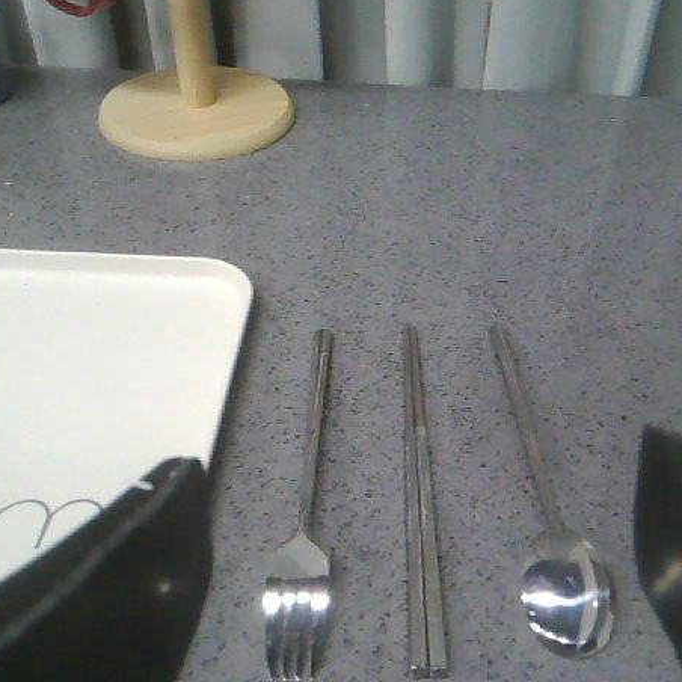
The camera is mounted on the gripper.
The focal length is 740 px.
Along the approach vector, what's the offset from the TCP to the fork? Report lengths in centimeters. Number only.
12.5
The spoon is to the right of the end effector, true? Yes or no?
Yes
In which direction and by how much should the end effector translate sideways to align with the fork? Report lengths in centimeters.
left: 4.8
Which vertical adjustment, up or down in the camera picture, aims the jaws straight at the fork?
down
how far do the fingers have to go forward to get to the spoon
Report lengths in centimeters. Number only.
14.0
